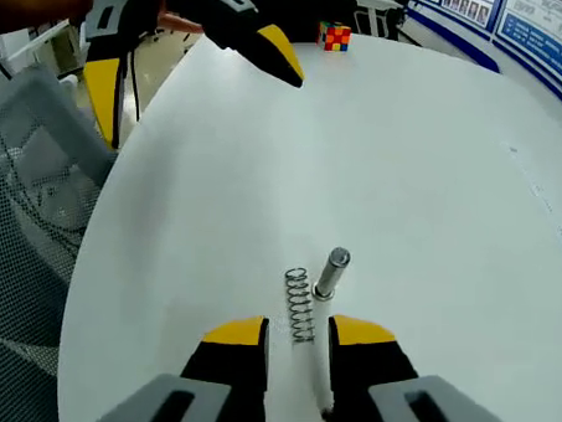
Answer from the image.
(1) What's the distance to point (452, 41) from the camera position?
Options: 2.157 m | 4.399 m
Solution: 2.157 m
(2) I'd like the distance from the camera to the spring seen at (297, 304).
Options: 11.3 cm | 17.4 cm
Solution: 17.4 cm
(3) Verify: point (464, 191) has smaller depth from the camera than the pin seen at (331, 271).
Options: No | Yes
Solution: No
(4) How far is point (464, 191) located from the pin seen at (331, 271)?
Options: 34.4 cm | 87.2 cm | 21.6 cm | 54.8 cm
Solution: 21.6 cm
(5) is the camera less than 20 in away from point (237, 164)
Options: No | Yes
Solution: Yes
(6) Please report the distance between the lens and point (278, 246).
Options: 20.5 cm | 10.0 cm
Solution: 20.5 cm
